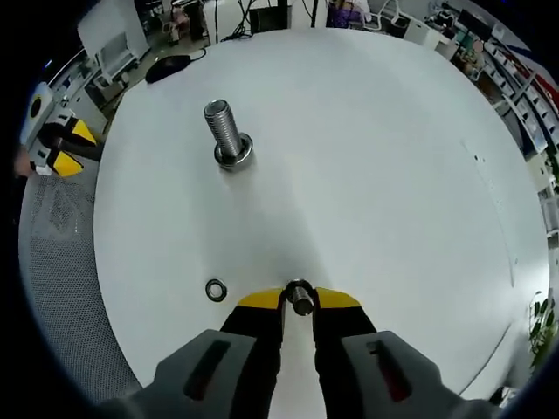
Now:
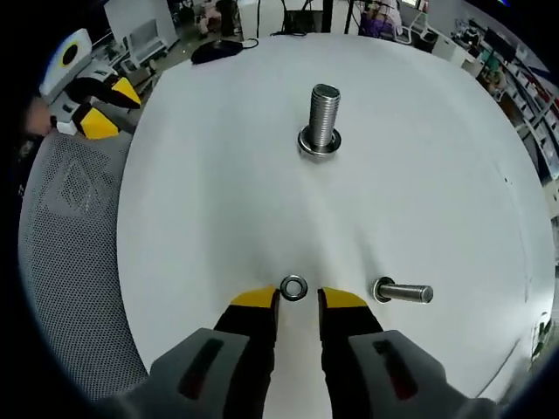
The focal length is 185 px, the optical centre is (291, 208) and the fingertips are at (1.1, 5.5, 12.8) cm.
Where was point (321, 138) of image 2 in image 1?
[232, 148]
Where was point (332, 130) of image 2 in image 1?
[240, 139]
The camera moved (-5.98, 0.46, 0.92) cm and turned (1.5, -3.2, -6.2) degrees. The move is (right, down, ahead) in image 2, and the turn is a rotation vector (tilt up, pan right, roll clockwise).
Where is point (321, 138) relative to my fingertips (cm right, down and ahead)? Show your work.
In image 1: (232, 148)
Lens distortion: too large to triangulate
Depth ≈ 13.8 cm
Right of the camera ≈ 2.4 cm
Down from the camera ≈ -5.6 cm
From the fingertips = (right, down, depth) - fingertips = (2.4, -5.6, 13.8) - (1.1, 5.5, 12.8) = (1.3, -11.1, 1.0) cm
If I closed now, would that point be between the fingertips? no
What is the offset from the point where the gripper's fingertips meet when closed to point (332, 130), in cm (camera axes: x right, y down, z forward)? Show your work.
In image 1: (240, 139)
Lens distortion: too large to triangulate
Depth ≈ 13.3 cm
Right of the camera ≈ 3.2 cm
Down from the camera ≈ -6.1 cm
From the fingertips = (right, down, depth) - fingertips = (3.2, -6.1, 13.3) - (1.1, 5.5, 12.8) = (2.1, -11.6, 0.5) cm
If I closed now, would that point be between the fingertips? no
